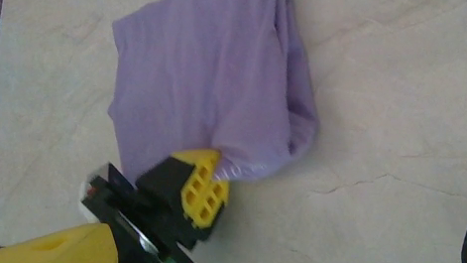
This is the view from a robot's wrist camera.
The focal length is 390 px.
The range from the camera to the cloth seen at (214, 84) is 37cm.
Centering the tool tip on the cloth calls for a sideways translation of 7cm left.
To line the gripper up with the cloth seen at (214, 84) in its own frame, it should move 7cm left and 8cm down.
